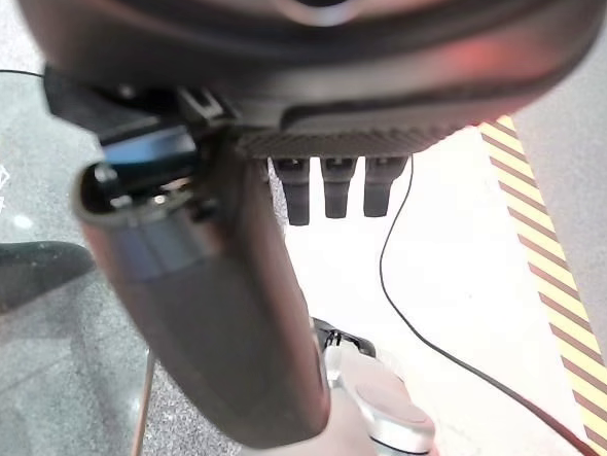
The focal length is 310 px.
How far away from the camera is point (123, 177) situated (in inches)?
2.26

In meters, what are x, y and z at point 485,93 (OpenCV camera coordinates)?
(0.030, -0.022, 0.053)

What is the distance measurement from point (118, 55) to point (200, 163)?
1.9 centimetres

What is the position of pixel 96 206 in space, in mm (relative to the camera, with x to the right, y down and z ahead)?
(-38, -4, 58)

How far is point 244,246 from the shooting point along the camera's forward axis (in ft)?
0.207

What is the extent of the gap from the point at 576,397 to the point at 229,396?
2.840 feet

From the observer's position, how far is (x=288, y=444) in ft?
0.327

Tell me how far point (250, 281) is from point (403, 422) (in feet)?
1.011

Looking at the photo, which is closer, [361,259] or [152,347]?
[152,347]

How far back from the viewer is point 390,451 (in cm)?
28.6

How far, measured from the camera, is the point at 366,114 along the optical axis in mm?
55

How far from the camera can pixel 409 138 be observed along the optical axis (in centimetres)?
6.6

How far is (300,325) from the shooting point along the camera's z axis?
0.271ft

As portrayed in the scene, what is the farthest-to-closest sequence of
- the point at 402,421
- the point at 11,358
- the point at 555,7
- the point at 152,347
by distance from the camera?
the point at 11,358
the point at 402,421
the point at 152,347
the point at 555,7

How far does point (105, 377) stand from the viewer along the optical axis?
2.217 feet

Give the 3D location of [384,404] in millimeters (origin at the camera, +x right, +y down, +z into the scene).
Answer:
(82, 179, 306)

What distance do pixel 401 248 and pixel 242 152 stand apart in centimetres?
72.3

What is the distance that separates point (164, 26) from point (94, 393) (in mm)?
855

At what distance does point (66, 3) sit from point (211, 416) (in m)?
0.088

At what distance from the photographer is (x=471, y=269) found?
0.728 meters

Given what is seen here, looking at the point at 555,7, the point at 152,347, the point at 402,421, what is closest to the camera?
the point at 555,7

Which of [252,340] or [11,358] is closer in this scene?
[252,340]
